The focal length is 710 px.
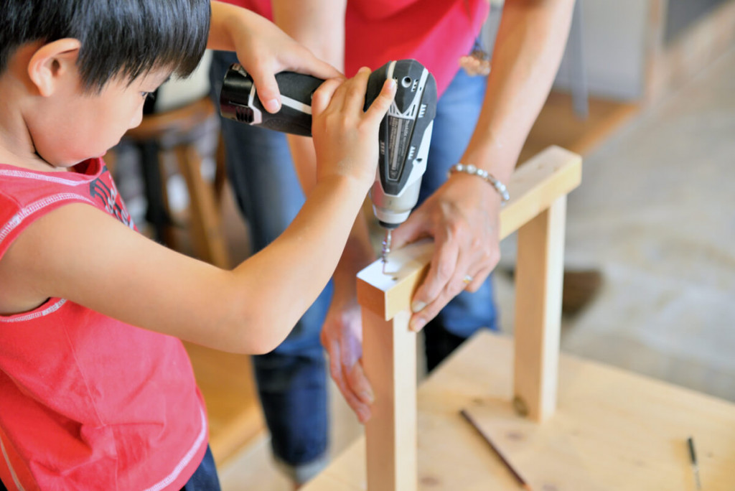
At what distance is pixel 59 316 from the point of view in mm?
619

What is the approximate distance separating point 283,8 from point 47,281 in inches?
16.8

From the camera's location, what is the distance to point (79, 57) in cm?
54

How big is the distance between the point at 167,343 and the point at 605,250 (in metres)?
1.81

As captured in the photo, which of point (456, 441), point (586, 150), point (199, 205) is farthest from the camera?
point (586, 150)

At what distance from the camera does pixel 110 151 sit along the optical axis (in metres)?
2.05

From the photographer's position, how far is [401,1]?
2.95 ft

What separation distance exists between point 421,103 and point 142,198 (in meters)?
1.99

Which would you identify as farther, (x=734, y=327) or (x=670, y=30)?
(x=670, y=30)

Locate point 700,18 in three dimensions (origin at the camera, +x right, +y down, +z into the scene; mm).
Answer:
(1609, -1096, 3436)

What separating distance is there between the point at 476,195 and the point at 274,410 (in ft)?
2.22

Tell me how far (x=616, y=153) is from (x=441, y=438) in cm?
219

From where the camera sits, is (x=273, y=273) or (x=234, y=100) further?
(x=234, y=100)

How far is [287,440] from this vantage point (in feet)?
4.42

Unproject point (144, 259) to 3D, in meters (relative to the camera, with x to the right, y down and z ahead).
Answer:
(-0.17, 0.01, 0.55)

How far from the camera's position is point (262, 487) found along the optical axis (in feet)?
5.27

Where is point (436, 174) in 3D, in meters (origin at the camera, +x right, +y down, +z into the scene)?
(0.11, -0.11, 1.10)

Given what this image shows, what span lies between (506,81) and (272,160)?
380mm

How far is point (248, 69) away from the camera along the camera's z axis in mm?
709

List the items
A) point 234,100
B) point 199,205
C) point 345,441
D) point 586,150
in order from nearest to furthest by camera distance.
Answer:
point 234,100 → point 345,441 → point 199,205 → point 586,150

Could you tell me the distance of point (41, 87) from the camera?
1.76ft

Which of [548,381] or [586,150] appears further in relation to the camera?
[586,150]

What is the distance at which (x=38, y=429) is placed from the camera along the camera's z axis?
0.68 meters
